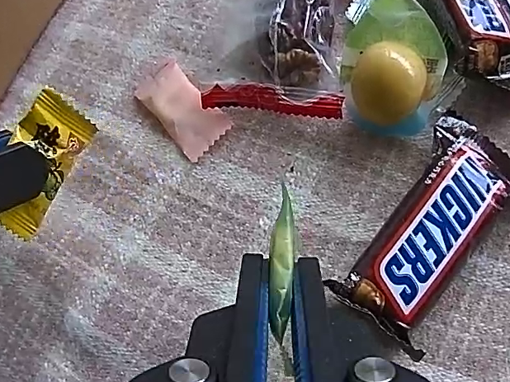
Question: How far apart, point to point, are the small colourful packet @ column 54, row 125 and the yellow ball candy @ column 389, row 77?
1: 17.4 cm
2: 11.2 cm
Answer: 2

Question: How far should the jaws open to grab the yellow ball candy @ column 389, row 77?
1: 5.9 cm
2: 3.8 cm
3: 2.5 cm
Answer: 3

